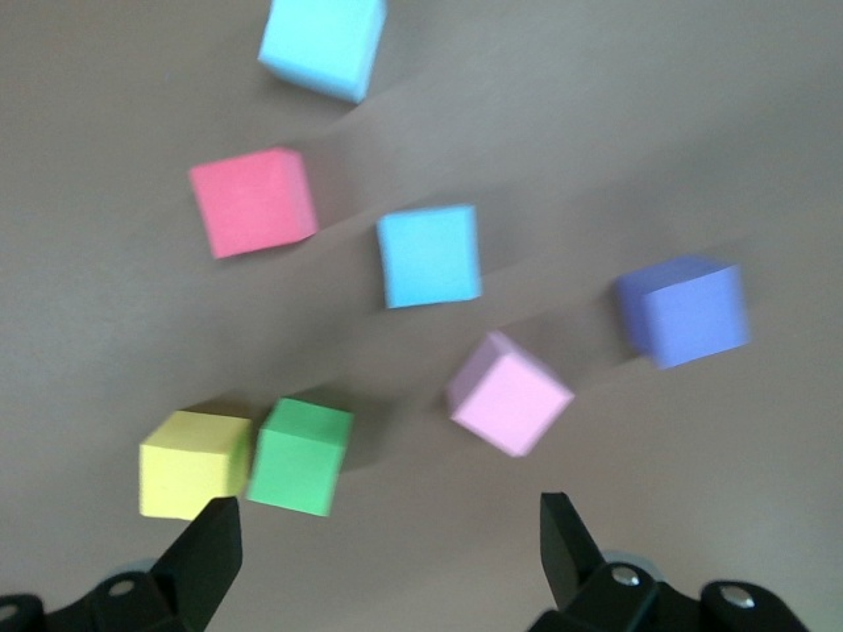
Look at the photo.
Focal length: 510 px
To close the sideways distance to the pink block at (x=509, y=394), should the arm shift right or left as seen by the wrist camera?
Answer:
right
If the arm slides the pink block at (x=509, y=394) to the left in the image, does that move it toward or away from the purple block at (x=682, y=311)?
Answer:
away from
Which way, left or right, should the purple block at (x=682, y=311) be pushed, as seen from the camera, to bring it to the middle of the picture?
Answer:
left
